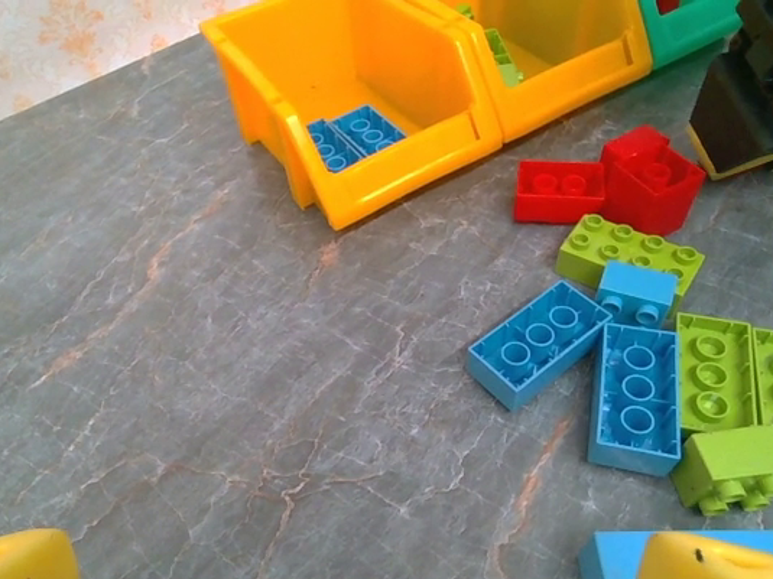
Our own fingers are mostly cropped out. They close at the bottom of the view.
In this image, is the green open-topped plastic bin @ <689, 22> less than 0.2 meters from the tips of the fingers? Yes or no?
=> No.
Which way is the blue brick @ <610, 566> from the gripper, left or right? Use a full sentence.
=> With the gripper as reference, the blue brick @ <610, 566> sits to the right.
Up or down, going by the wrist camera, to point the end effector at the blue brick @ <610, 566>? Use a full sentence.
=> Seen from the hand camera, aiming at the blue brick @ <610, 566> calls for a shift down.
What's the camera's distance to the blue brick @ <610, 566>? Report lengths in meters. Use a full sentence.
=> The scene depth at the blue brick @ <610, 566> is 0.197 meters.
